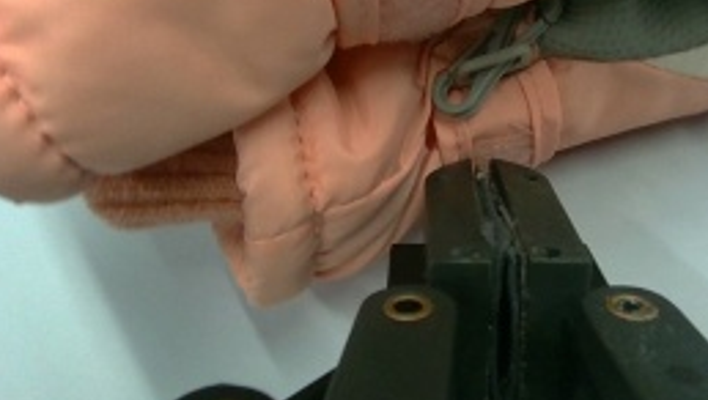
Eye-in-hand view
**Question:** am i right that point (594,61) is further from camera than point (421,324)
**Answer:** yes

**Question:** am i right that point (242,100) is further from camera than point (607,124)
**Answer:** no

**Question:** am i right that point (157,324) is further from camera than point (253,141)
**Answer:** yes

